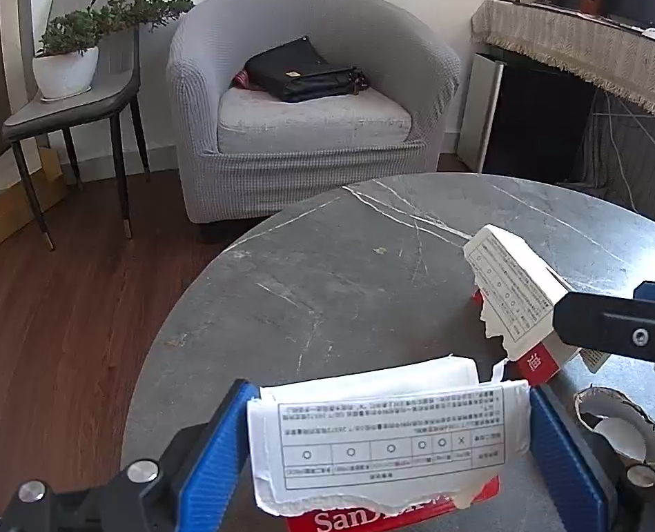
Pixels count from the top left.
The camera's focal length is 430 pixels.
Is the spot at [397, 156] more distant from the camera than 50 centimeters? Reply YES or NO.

YES

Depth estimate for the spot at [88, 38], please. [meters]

Approximately 0.878 meters.

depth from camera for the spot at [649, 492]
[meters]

Its depth is about 0.054 meters.

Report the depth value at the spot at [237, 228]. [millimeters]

1242 millimeters or so.

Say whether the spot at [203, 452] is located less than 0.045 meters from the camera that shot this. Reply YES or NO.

NO

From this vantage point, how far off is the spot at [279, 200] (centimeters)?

Depth: 106.3 centimeters.

